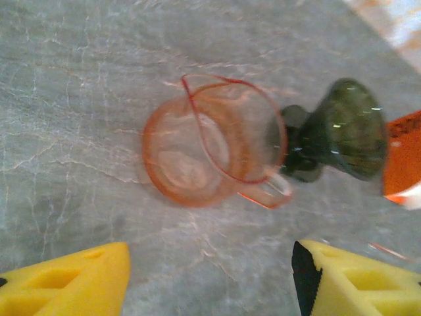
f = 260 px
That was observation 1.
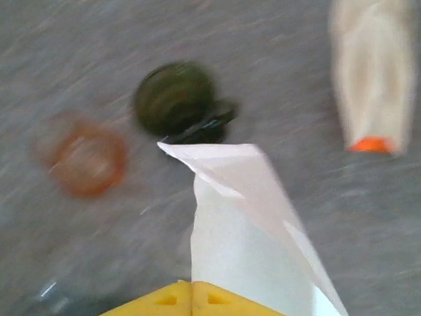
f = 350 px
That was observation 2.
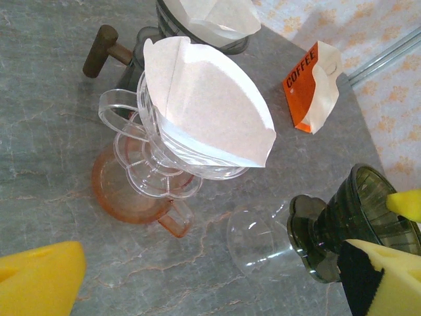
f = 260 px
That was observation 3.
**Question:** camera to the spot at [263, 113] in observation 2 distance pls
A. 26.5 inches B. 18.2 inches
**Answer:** B

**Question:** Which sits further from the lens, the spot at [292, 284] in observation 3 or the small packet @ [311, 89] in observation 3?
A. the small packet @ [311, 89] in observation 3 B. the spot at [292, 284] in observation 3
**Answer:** A

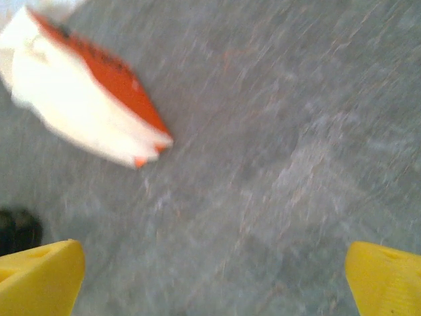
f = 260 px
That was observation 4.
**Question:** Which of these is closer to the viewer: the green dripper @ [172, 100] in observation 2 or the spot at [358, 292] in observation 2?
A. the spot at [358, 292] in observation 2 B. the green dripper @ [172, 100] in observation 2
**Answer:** A

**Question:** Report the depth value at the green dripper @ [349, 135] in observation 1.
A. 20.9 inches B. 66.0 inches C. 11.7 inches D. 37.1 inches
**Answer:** C

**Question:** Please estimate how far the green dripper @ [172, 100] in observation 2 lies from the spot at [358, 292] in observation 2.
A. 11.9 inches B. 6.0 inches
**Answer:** A

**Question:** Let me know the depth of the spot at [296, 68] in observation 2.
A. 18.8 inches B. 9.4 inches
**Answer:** A

